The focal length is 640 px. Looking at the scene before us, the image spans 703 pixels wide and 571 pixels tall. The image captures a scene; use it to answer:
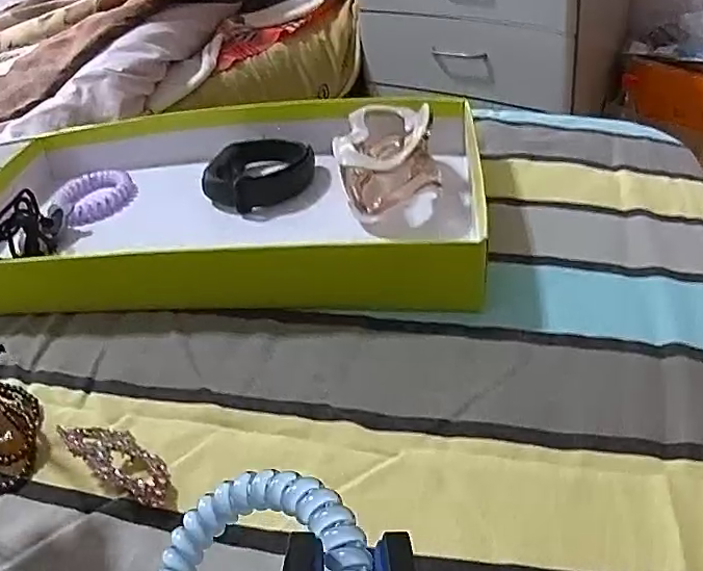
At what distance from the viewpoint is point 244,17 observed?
1.05 meters

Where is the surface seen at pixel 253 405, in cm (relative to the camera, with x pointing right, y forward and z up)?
(-3.5, 22.5, -4.2)

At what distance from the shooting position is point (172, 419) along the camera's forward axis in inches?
8.77

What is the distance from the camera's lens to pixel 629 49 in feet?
3.71

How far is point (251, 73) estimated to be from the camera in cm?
98.7

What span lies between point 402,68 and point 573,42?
31.3 cm

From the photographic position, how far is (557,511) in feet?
0.59

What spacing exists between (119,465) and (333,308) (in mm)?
107

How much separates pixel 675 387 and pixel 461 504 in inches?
3.82

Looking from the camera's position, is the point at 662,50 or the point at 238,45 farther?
the point at 662,50

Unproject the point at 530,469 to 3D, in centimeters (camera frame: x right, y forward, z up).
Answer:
(5.8, 19.2, -5.7)

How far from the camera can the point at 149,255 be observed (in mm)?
251

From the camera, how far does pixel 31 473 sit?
206 mm

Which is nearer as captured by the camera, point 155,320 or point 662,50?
point 155,320

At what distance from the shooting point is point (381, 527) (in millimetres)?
181

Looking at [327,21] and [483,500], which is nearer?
[483,500]

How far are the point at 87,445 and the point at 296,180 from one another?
177 mm

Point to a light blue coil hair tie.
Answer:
(233,539)
